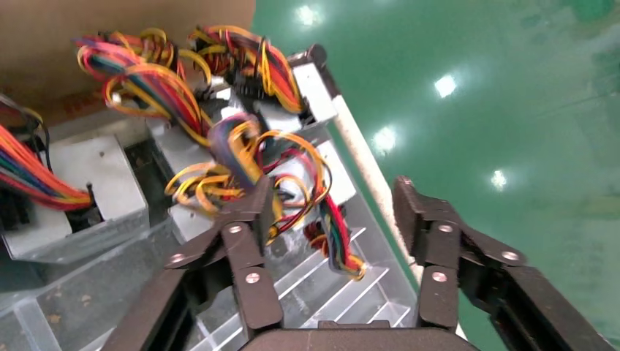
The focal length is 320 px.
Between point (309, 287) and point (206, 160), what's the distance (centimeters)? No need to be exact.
25

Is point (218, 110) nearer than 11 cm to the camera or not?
No.

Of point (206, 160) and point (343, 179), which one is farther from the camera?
point (343, 179)

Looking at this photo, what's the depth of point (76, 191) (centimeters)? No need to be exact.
21

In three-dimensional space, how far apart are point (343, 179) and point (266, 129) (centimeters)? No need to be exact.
9

